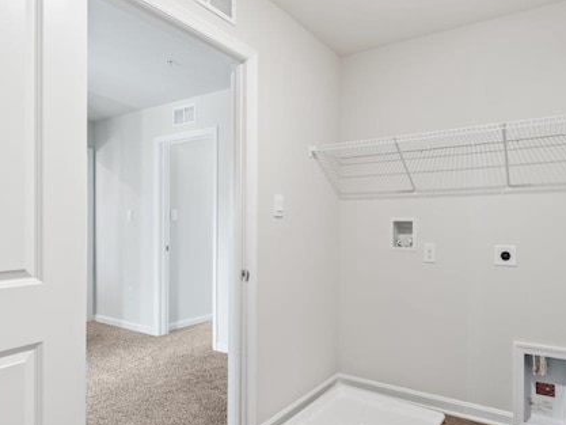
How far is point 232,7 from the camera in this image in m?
2.01

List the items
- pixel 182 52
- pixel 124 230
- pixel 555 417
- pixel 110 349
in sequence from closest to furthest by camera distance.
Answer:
pixel 555 417
pixel 182 52
pixel 110 349
pixel 124 230

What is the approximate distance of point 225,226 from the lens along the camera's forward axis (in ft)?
12.5

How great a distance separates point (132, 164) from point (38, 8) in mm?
3469

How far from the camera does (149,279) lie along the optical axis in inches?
172

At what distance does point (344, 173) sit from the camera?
2.77m

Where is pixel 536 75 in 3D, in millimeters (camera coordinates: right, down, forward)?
(1436, -775, 2056)

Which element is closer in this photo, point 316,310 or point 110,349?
point 316,310

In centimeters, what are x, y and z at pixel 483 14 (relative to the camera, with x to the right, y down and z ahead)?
(118, -115, 219)

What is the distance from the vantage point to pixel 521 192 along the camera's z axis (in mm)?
2064

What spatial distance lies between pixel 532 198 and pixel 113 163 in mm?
4383

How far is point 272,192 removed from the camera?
7.32 feet

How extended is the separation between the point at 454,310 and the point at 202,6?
2124mm

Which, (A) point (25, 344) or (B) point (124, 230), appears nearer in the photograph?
(A) point (25, 344)

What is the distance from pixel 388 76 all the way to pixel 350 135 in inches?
18.3

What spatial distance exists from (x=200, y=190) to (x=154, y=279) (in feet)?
3.94

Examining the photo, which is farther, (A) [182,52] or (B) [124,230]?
(B) [124,230]

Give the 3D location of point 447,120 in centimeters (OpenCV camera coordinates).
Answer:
(104, -58, 235)

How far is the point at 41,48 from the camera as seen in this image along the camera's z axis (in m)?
1.28

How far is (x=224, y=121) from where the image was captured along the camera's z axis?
12.8 feet

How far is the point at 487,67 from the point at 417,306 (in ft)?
5.04

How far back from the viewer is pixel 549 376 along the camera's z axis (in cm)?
197

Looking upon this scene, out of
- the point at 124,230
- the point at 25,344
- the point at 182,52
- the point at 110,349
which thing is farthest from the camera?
the point at 124,230
